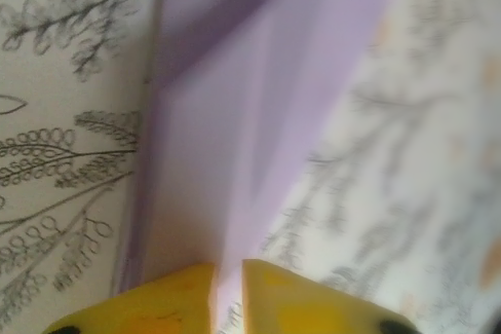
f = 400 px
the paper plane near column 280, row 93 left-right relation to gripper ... Right.
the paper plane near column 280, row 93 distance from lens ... 98 mm.
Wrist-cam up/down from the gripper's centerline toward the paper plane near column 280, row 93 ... Up.
